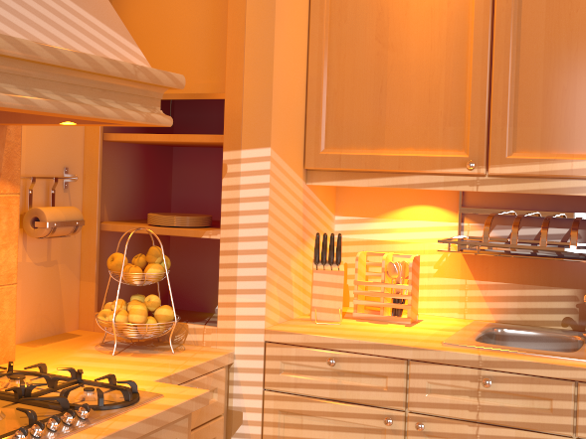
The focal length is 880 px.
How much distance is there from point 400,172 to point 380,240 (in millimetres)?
414

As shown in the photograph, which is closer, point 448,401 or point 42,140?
point 448,401

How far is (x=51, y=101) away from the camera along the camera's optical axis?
1.74 meters

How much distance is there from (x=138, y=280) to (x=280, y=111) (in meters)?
0.68

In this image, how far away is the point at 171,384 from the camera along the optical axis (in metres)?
2.30

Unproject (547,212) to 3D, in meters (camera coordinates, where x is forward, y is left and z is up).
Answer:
(2.97, -0.84, 0.03)

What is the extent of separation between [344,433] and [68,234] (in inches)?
41.3

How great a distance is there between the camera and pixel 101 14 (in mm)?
2043

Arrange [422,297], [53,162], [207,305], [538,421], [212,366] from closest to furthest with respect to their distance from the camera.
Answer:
[538,421], [212,366], [53,162], [422,297], [207,305]

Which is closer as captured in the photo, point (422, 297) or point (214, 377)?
point (214, 377)

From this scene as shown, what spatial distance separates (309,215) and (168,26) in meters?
0.80

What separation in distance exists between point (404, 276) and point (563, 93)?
0.78m

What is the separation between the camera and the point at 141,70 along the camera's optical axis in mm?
2002

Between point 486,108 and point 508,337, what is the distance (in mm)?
741

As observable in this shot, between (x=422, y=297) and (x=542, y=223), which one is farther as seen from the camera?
(x=422, y=297)

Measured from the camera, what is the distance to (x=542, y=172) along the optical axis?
2659 millimetres

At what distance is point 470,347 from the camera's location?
101 inches

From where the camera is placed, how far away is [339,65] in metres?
2.90

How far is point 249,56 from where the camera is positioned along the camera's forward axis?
8.92 feet

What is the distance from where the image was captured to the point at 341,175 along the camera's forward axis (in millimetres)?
2933

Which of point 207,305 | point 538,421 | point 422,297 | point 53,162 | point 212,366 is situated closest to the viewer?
point 538,421

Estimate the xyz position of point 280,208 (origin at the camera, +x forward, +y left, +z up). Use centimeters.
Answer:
(279, 4, 4)

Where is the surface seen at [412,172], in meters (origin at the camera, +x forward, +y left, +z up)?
(2.84, -0.38, 0.15)
